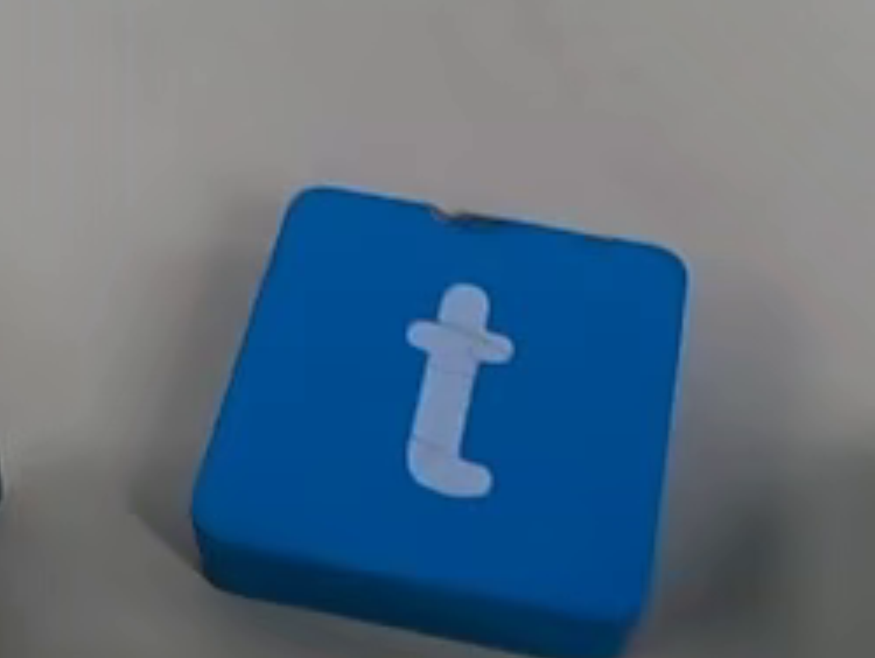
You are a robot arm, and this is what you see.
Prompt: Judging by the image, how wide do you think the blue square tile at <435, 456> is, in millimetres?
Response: About 31 mm

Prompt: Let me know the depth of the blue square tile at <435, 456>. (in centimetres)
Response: About 9.5 cm

